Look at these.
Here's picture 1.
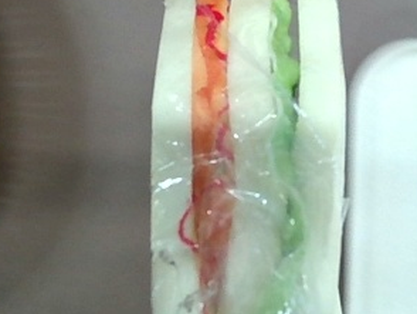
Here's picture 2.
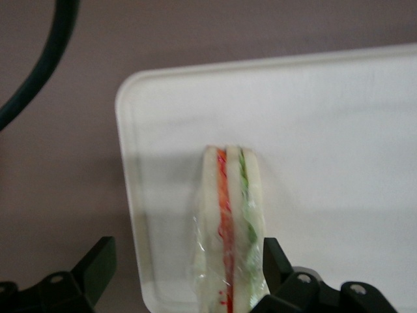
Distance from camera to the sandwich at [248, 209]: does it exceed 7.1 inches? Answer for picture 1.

no

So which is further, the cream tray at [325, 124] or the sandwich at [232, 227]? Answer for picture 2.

cream tray

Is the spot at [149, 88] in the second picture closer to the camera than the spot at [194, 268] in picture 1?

no

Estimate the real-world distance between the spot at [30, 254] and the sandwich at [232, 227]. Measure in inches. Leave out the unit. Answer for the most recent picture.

10.5

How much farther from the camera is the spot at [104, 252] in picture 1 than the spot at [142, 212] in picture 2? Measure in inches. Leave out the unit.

3.6

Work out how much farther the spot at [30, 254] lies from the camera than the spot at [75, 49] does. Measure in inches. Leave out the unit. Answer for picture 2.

2.2

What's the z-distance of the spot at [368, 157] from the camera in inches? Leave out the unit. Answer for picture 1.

11.7

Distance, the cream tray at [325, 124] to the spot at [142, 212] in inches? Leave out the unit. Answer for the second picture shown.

7.9

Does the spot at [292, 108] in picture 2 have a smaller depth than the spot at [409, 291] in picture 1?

yes

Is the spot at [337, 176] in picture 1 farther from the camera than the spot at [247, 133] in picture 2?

no

